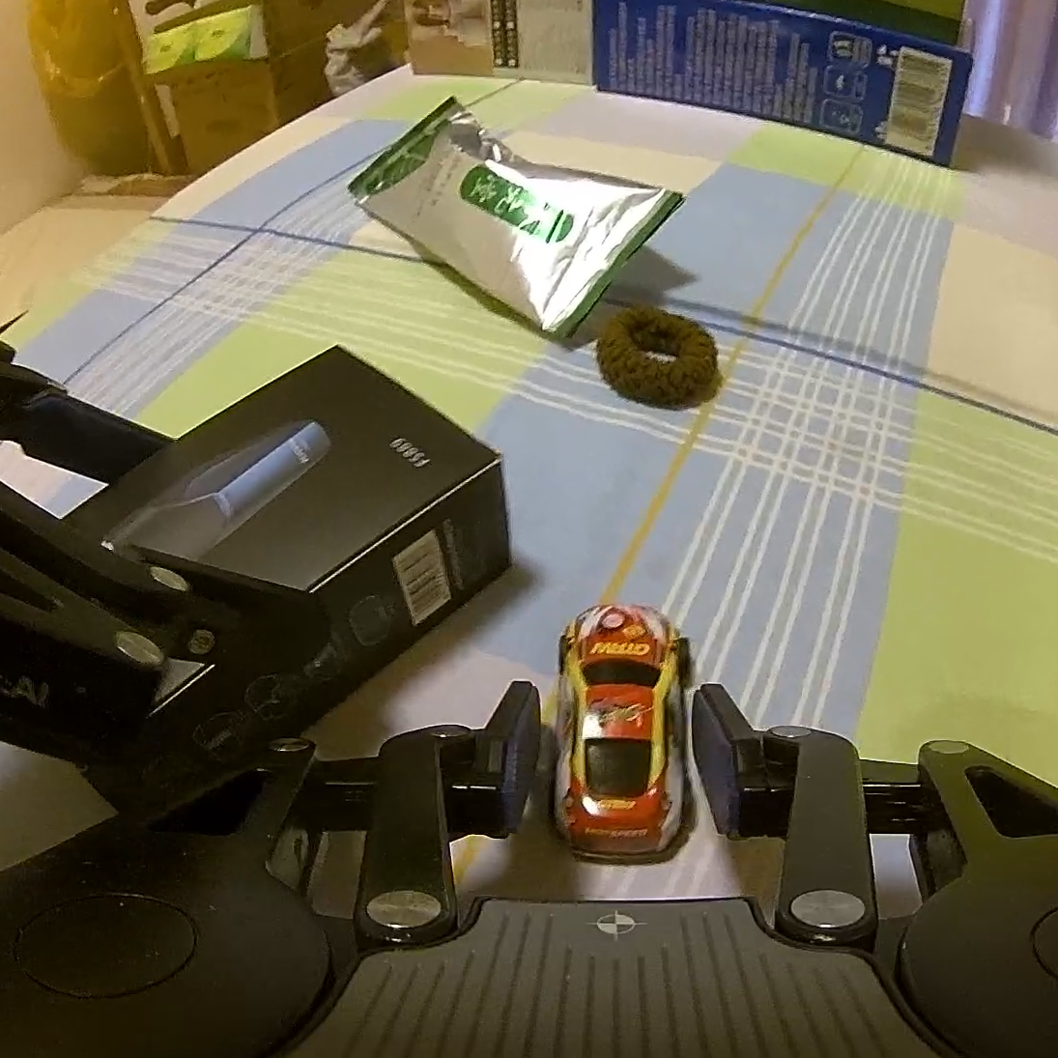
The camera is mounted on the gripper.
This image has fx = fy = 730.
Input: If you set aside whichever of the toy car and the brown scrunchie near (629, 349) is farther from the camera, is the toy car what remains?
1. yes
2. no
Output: 1.
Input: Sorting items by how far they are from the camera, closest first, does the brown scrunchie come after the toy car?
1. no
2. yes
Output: 2.
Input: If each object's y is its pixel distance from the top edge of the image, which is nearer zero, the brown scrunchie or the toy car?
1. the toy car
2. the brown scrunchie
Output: 2.
